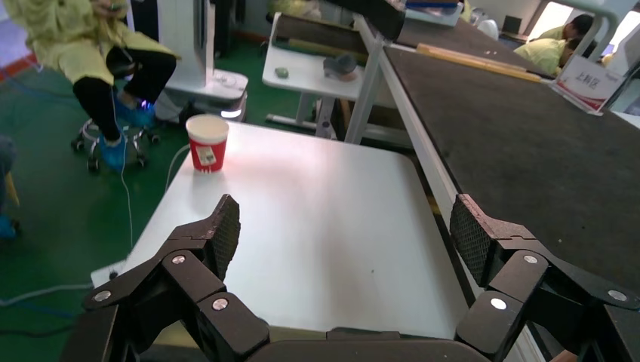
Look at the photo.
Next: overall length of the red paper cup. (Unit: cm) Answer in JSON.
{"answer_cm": 12.0}
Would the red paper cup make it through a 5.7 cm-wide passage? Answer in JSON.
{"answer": false}
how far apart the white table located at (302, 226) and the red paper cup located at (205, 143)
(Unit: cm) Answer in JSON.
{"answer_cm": 25.2}
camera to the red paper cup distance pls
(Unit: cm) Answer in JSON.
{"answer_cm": 65.1}
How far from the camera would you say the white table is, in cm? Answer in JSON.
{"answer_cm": 65.3}
